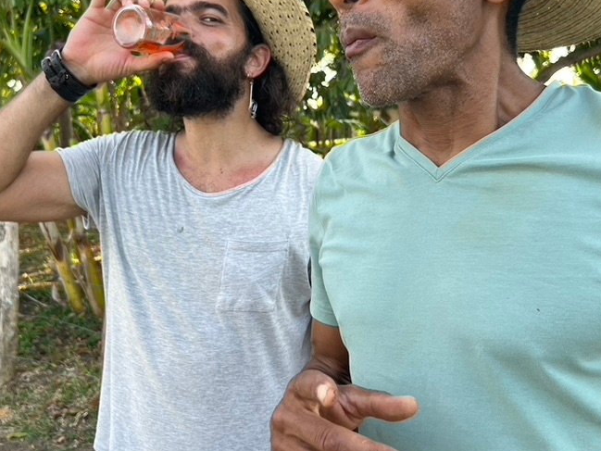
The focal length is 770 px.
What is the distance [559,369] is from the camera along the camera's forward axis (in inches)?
45.0

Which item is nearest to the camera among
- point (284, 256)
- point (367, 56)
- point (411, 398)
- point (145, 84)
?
point (411, 398)

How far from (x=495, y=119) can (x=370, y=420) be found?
0.56 meters

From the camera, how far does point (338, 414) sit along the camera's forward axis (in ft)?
3.67

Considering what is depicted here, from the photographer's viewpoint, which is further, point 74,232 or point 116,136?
point 74,232

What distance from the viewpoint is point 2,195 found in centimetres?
209

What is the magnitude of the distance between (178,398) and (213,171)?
24.6 inches

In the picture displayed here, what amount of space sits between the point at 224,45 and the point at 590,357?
1511 millimetres

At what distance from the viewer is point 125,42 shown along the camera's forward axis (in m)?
2.05

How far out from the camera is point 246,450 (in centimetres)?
199

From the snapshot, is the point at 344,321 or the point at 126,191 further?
the point at 126,191

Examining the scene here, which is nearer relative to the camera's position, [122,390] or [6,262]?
[122,390]

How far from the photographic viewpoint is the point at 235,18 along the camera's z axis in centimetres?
235

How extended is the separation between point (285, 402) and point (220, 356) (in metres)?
0.74

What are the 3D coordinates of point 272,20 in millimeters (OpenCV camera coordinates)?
(-87, -642, 2389)

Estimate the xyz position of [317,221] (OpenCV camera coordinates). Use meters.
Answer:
(0.03, -0.01, 1.48)

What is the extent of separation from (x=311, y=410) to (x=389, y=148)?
1.60ft

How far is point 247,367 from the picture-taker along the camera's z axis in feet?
6.50

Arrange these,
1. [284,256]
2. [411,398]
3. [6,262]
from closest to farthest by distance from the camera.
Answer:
1. [411,398]
2. [284,256]
3. [6,262]

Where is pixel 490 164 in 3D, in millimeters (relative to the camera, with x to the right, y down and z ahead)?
(297, -97, 1228)

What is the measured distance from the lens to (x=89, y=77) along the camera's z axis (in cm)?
206

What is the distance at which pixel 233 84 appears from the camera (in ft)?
7.32

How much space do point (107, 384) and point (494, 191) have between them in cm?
135
